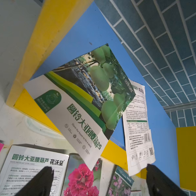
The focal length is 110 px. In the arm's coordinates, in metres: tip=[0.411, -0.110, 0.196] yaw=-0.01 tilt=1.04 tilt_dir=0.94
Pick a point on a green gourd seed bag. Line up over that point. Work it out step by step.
Green gourd seed bag: pixel (81, 105)
Going straight down, the gripper lands at: (35, 154)
Gap right in the image ~ 0.001 m
Gap up in the image ~ 0.060 m
Image right, in the arm's axes = (cos(yaw), sin(yaw)) = (cos(-0.01), sin(-0.01)) = (1.000, -0.010)
Image up, in the arm's axes = (-sin(yaw), cos(yaw)) = (0.010, 1.000)
Move = gap right * image right + gap up * image up = 0.001 * (1.000, -0.010) + 0.060 * (0.010, 1.000) = (0.002, 0.060) m
New position = tip + move = (0.411, -0.110) + (0.002, 0.060) = (0.413, -0.050) m
Length of the move = sqrt(0.002**2 + 0.060**2) = 0.060 m
Lined up before moving (within 0.02 m)? 0.060 >= 0.02, so no
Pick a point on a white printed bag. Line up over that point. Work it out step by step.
White printed bag: pixel (139, 127)
Going straight down, the gripper lands at: (35, 154)
Gap right in the image ~ 0.153 m
Gap up in the image ~ 0.048 m
Image right, in the arm's axes = (cos(yaw), sin(yaw)) = (cos(-0.01), sin(-0.01)) = (1.000, -0.010)
Image up, in the arm's axes = (-sin(yaw), cos(yaw)) = (0.010, 1.000)
Move = gap right * image right + gap up * image up = 0.153 * (1.000, -0.010) + 0.048 * (0.010, 1.000) = (0.153, 0.046) m
New position = tip + move = (0.411, -0.110) + (0.153, 0.046) = (0.564, -0.064) m
Length of the move = sqrt(0.153**2 + 0.046**2) = 0.160 m
Lined up before moving (within 0.02 m)? 0.160 >= 0.02, so no
